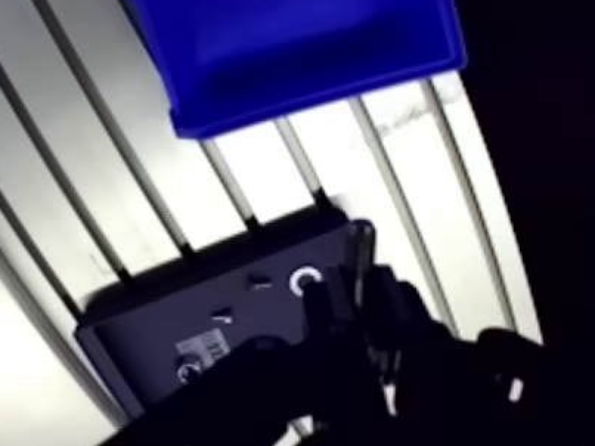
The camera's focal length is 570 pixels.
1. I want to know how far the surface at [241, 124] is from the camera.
0.296 metres.
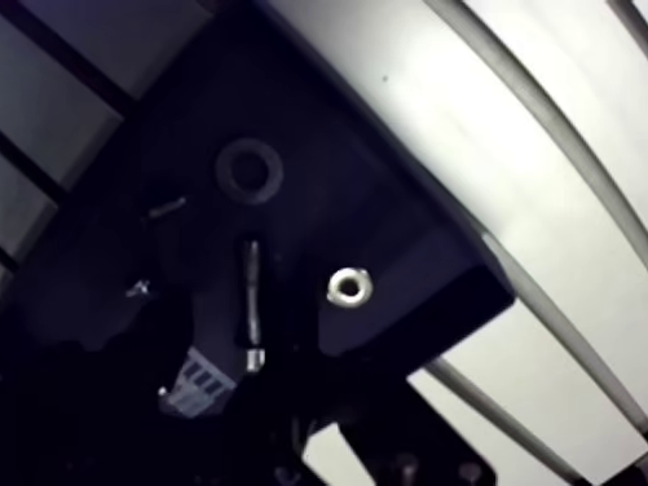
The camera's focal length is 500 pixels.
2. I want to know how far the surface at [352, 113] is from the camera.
0.156 metres.
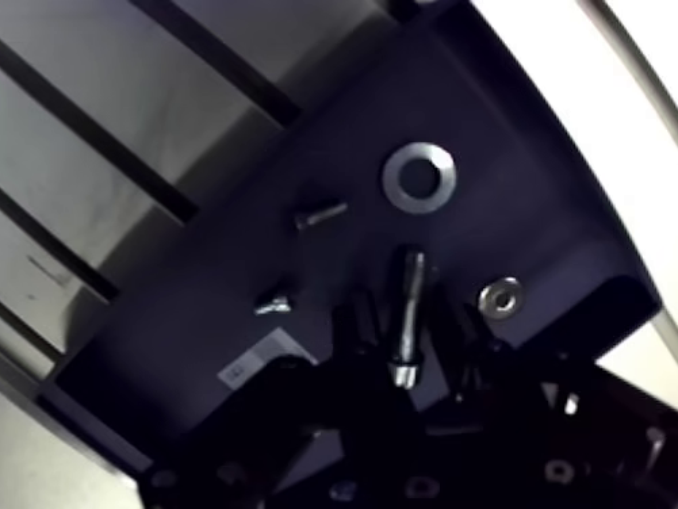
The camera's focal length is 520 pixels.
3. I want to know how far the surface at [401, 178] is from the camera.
0.163 metres.
